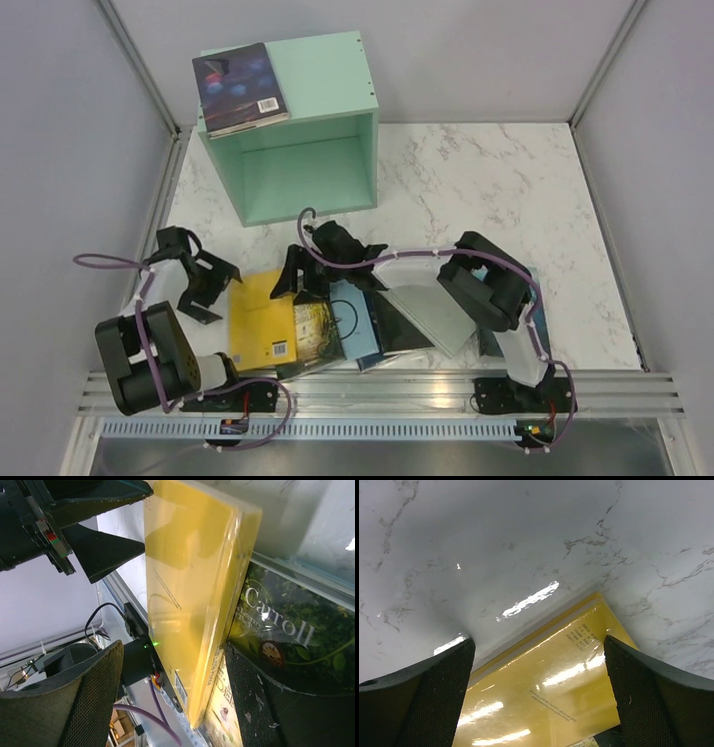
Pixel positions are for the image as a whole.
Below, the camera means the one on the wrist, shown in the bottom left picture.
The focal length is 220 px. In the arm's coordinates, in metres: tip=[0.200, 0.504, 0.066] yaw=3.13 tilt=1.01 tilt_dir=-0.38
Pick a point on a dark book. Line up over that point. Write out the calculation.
Dark book: at (299, 642)
Going straight down, the gripper lands at: (196, 634)
Offset right in the image ≈ 0.068 m
Offset up in the image ≈ 0.037 m (measured in the arm's xy plane; from this camera angle, the point appears below the landing spot)
Image right, in the arm's axes = (cos(yaw), sin(yaw)) = (cos(3.13), sin(3.13)) = (-1.000, 0.012)
Image up, in the arm's axes = (-sin(yaw), cos(yaw)) = (-0.012, -1.000)
Move = offset right × image right + offset up × image up = 0.068 × (-1.000, 0.012) + 0.037 × (-0.012, -1.000) = (-0.068, -0.036) m
Target = tip + move = (0.200, 0.504) + (-0.068, -0.036) = (0.132, 0.468) m
Length of the move = √((-0.068)² + (-0.036)²) = 0.077 m
Lined up already (within 0.02 m)? 0.077 ≥ 0.02, so no
